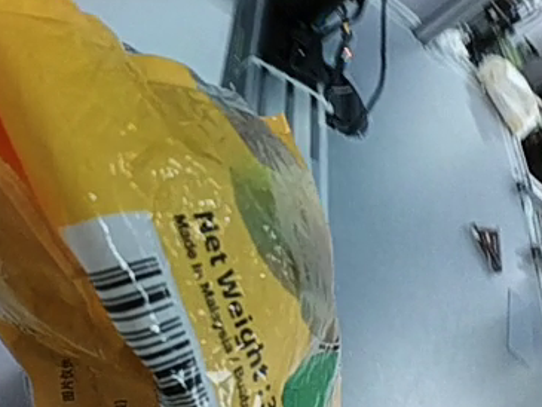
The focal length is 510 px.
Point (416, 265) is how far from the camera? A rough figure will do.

about 478 mm

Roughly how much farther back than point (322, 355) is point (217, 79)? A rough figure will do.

about 320 mm

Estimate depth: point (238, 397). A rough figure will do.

about 63 mm

